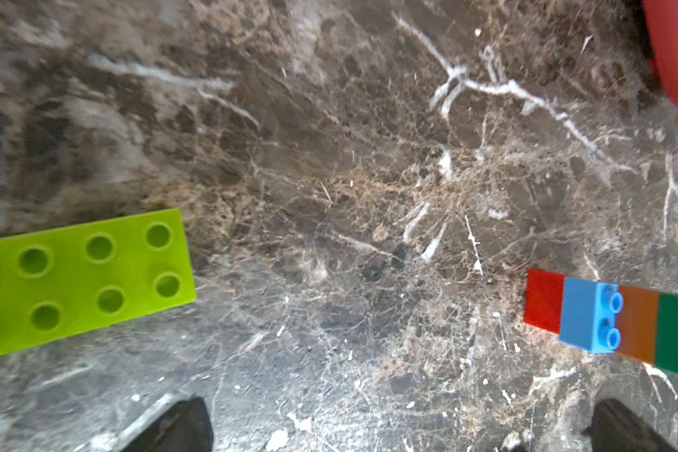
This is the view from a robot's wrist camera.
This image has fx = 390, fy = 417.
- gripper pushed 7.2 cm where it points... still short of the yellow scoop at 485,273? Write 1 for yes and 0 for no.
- yellow scoop not found
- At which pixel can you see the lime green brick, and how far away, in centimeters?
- 58,284, 12.0 cm
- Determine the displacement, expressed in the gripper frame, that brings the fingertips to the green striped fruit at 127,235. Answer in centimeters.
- no green striped fruit in this image
